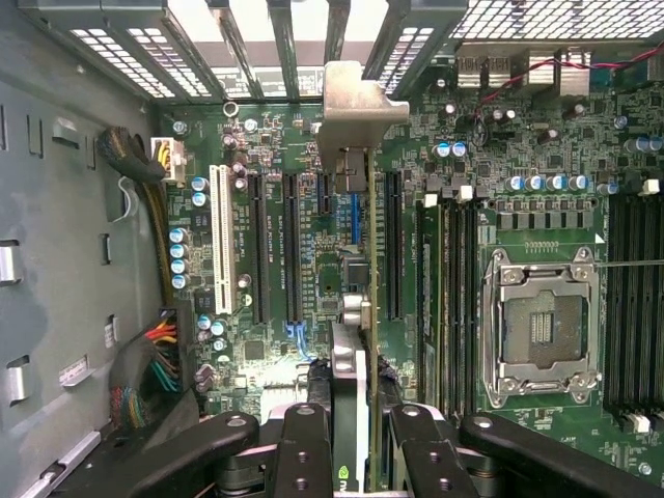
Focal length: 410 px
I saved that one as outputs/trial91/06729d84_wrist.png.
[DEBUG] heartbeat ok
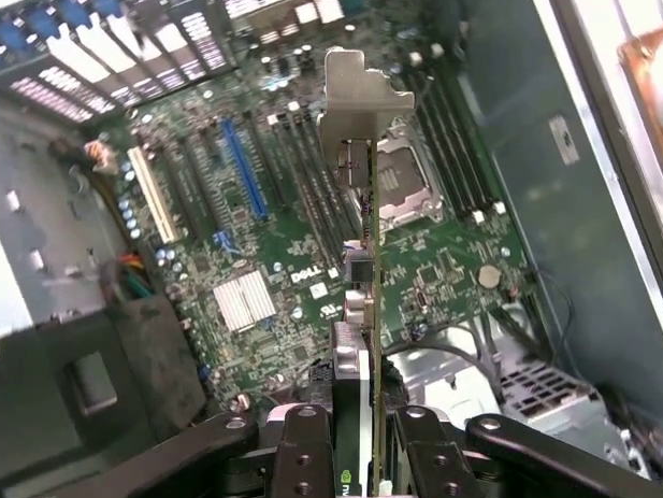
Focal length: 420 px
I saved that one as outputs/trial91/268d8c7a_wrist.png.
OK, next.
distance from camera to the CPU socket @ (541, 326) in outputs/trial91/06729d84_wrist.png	25.8 cm.
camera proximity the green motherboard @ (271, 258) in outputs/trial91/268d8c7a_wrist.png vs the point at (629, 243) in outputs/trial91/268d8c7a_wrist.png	The point at (629, 243) in outputs/trial91/268d8c7a_wrist.png.
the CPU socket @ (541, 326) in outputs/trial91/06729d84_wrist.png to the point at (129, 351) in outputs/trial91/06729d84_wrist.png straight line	23.8 cm.
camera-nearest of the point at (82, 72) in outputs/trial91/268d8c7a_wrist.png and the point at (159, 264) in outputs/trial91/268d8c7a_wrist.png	The point at (82, 72) in outputs/trial91/268d8c7a_wrist.png.
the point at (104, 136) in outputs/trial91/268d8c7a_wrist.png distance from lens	37.3 cm.
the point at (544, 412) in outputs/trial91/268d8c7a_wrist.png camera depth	30.5 cm.
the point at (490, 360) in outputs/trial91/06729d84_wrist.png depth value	25.8 cm.
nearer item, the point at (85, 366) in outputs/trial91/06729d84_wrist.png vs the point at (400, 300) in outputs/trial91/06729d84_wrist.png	The point at (85, 366) in outputs/trial91/06729d84_wrist.png.
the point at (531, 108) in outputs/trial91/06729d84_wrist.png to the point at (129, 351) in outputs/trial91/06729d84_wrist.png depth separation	5.8 cm.
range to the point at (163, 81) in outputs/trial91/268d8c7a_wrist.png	35.4 cm.
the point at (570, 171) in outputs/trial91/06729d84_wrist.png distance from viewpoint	25.4 cm.
